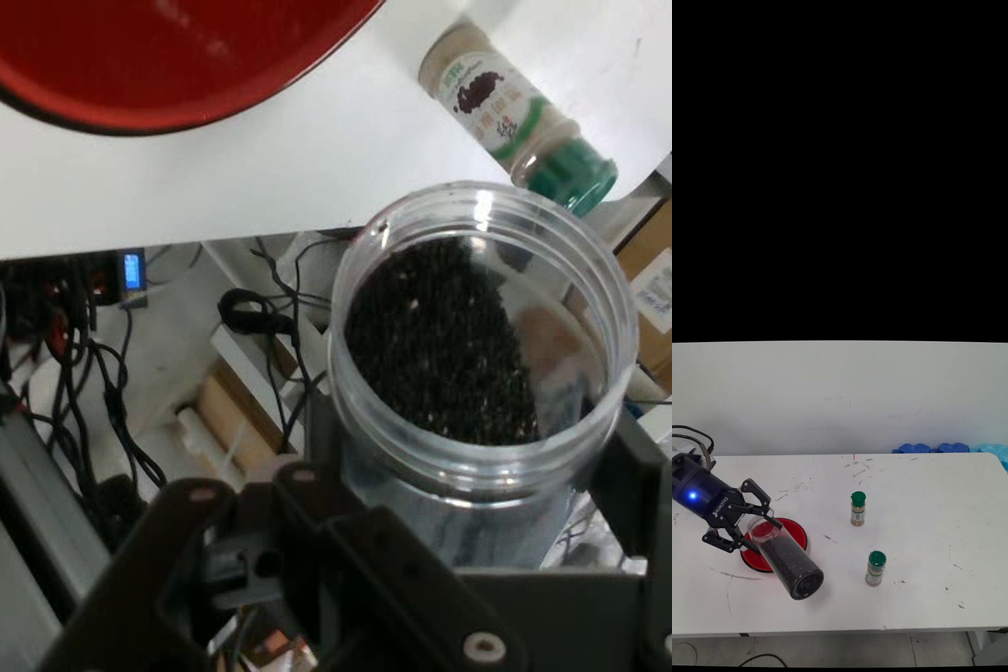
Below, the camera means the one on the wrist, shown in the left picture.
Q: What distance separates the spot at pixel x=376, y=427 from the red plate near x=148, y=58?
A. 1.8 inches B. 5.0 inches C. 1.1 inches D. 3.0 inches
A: B.
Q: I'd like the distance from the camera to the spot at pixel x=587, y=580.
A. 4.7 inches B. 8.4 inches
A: A.
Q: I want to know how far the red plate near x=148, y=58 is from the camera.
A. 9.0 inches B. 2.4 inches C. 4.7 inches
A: A.
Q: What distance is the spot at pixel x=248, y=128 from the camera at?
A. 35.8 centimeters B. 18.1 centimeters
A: A.
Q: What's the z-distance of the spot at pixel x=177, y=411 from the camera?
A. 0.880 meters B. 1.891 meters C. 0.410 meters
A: B.
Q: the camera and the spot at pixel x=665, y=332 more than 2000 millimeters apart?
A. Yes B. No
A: B.
